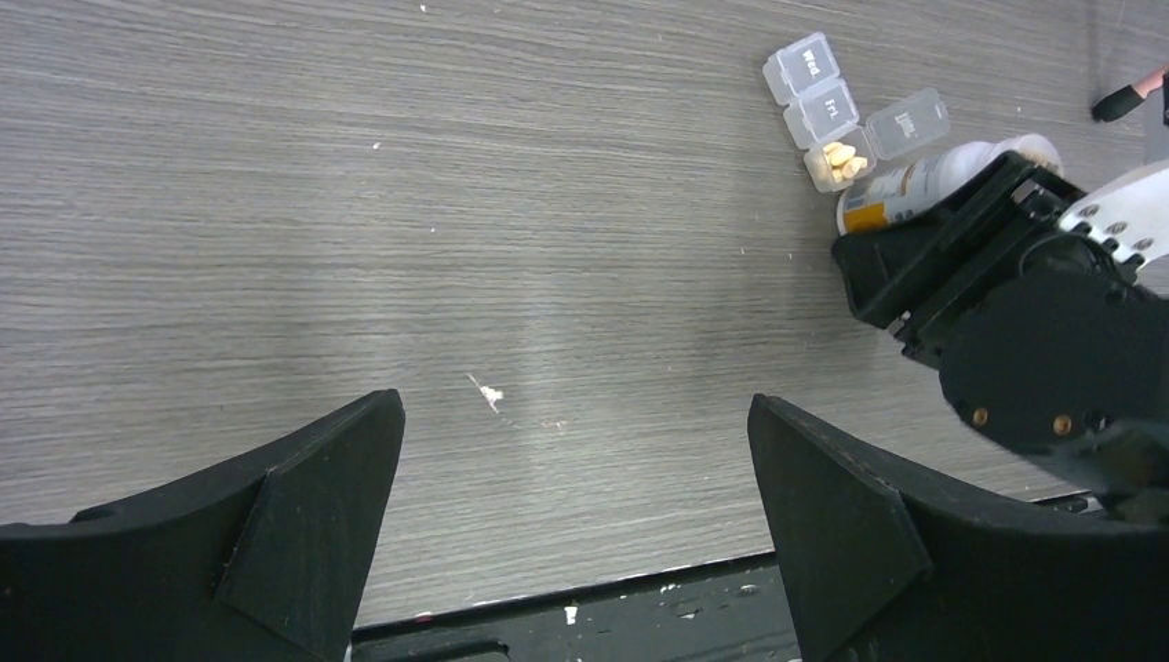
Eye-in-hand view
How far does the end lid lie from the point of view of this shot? approximately 0.344 m
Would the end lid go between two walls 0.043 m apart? yes
